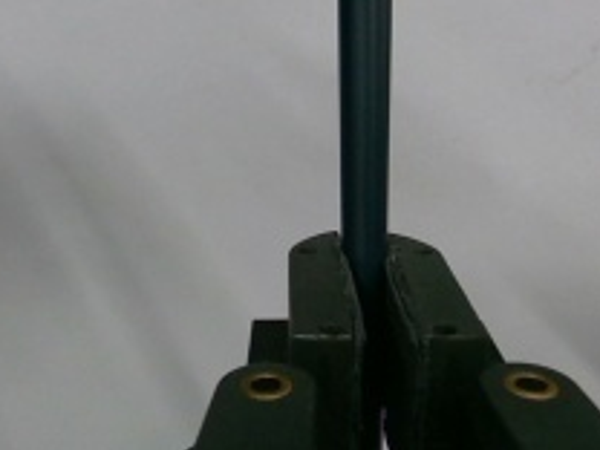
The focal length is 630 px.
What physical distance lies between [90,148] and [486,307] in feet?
0.523

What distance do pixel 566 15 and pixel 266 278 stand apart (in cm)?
25.3

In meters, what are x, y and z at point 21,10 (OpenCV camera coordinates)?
(-0.135, -0.105, 0.308)

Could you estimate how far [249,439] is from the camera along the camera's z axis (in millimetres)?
60

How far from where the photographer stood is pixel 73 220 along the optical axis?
0.720ft

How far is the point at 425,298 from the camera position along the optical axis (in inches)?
3.16

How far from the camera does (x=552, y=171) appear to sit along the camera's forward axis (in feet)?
0.851

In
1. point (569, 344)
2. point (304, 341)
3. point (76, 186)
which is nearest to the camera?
point (304, 341)

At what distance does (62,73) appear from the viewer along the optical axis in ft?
0.908

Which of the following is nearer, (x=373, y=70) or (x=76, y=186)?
(x=373, y=70)

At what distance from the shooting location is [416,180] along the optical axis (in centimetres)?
24.9

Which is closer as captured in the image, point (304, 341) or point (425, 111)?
point (304, 341)

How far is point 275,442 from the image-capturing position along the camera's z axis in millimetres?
60

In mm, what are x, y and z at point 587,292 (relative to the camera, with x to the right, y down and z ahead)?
(100, 24, 216)

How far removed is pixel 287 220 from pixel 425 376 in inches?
6.17

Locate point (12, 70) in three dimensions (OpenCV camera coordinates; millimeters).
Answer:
(-125, -67, 275)

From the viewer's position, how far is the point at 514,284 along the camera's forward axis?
216mm

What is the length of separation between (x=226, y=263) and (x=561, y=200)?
13.5 centimetres

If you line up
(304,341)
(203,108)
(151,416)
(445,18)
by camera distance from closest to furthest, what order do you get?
(304,341) < (151,416) < (203,108) < (445,18)

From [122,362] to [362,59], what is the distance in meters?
0.135

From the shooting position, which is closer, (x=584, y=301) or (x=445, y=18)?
(x=584, y=301)

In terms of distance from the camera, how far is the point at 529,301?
21.2 cm

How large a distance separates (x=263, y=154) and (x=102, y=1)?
0.139m
